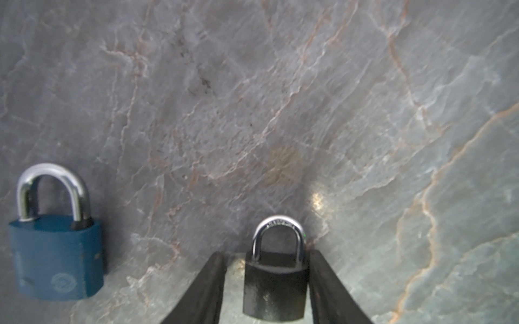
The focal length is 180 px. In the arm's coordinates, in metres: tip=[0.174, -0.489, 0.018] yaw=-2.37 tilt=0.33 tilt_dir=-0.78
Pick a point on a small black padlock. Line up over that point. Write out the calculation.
Small black padlock: pixel (273, 289)
Going straight down, the gripper lands at: (261, 264)
Gap right in the picture ≈ 0.006 m
Gap up in the picture ≈ -0.006 m
Picture right, in the arm's axes = (cos(yaw), sin(yaw)) = (cos(-2.37), sin(-2.37)) = (-0.717, -0.697)
Picture up, in the arm's axes = (-sin(yaw), cos(yaw)) = (0.697, -0.717)
Move = gap right · picture right + gap up · picture up = 0.006 · (-0.717, -0.697) + (-0.006) · (0.697, -0.717) = (-0.008, 0.000) m
Target = tip + move = (0.174, -0.489) + (-0.008, 0.000) = (0.166, -0.489) m
Length of the move = √((-0.008)² + 0.000²) = 0.008 m
Lined up before moving (within 0.02 m)? 0.008 < 0.02, so yes
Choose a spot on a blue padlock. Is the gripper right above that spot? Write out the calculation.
Blue padlock: pixel (57, 258)
Going straight down, the gripper lands at: (261, 264)
Gap right in the picture ≈ -0.093 m
Gap up in the picture ≈ 0.010 m
Picture right, in the arm's axes = (cos(yaw), sin(yaw)) = (cos(-2.37), sin(-2.37)) = (-0.717, -0.697)
Picture up, in the arm's axes = (-sin(yaw), cos(yaw)) = (0.697, -0.717)
Move = gap right · picture right + gap up · picture up = -0.093 · (-0.717, -0.697) + 0.010 · (0.697, -0.717) = (0.074, 0.058) m
Target = tip + move = (0.174, -0.489) + (0.074, 0.058) = (0.248, -0.431) m
Length of the move = √(0.074² + 0.058²) = 0.094 m
Lined up (within 0.02 m)? 0.094 ≥ 0.02, so no
